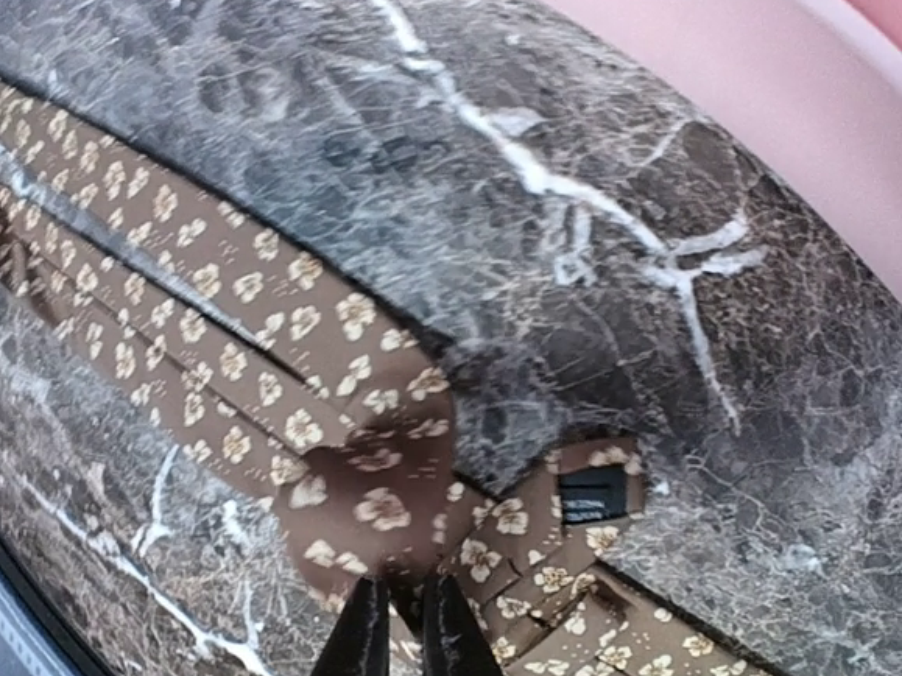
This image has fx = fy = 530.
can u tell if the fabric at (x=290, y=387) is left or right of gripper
Left.
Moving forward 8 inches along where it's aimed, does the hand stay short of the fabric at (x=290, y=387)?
No.
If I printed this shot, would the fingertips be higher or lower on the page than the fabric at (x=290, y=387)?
Lower.
